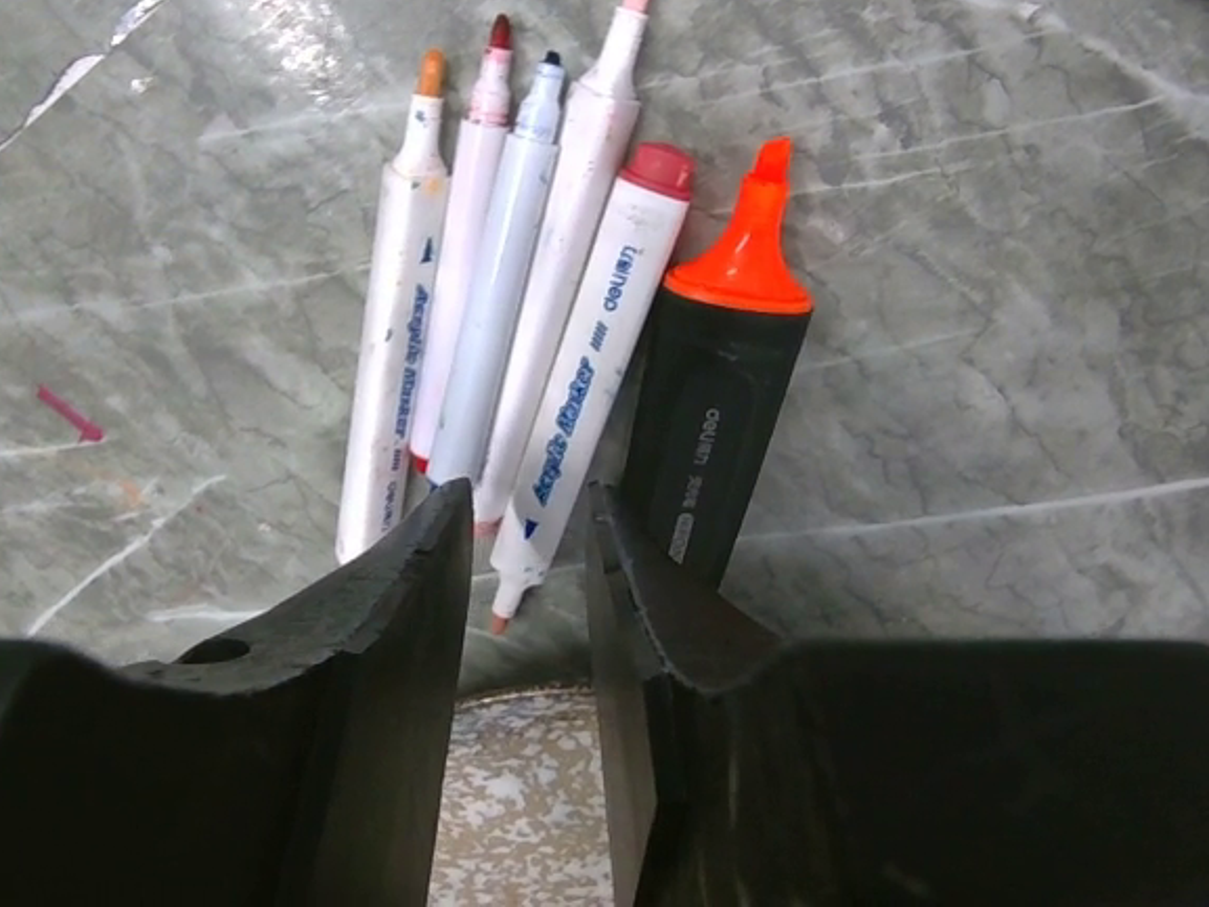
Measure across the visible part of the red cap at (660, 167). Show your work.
Real size ≈ 1.0 cm
Edges: (633, 157), (690, 178)
Size in pixels = √((690 − 633)² + (178 − 157)²) = 61 px
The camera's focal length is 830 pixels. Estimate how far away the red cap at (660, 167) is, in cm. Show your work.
Depth = focal length × real size ÷ size in pixels = 830 × 1.0 ÷ 61 = 13.6 cm
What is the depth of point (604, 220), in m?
0.144
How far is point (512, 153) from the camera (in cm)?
13.9
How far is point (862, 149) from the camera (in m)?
0.145
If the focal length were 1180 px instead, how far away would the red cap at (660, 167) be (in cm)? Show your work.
Depth = focal length × real size ÷ size in pixels = 1180 × 1.0 ÷ 61 = 19.3 cm
